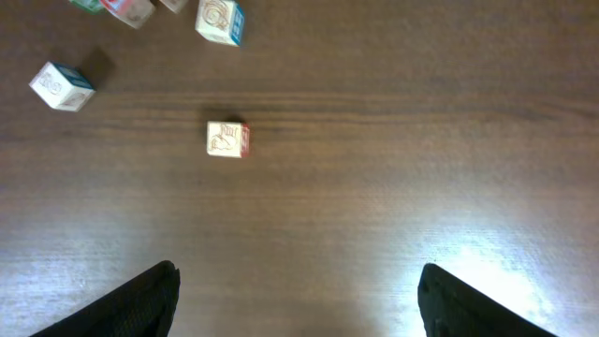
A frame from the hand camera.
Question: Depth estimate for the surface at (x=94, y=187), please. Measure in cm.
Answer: Approximately 32.0 cm

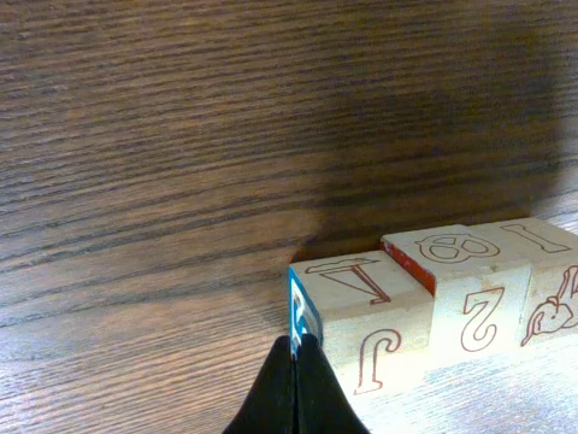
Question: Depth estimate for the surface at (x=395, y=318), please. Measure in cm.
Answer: Approximately 9.7 cm

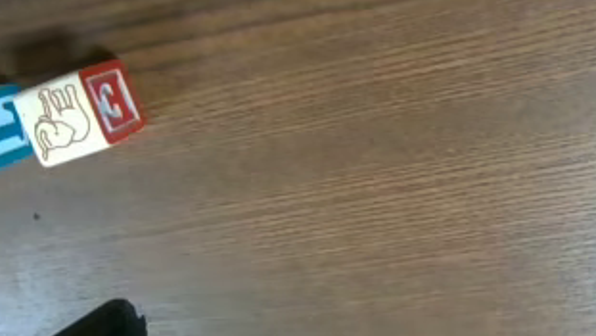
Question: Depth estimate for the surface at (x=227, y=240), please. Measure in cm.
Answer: Approximately 27.3 cm

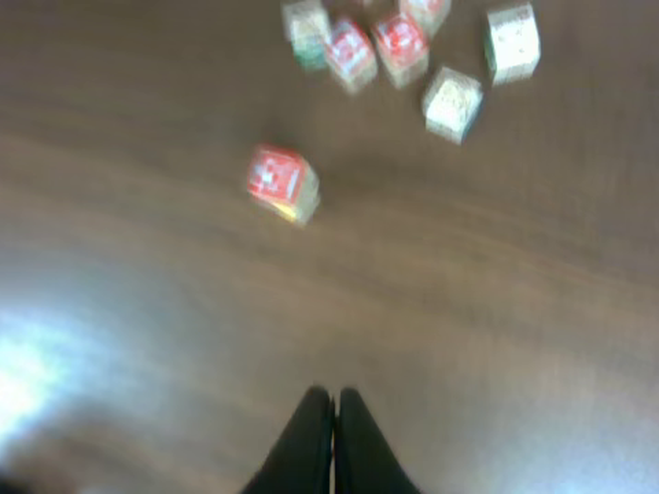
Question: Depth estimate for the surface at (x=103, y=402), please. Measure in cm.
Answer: Approximately 38.3 cm

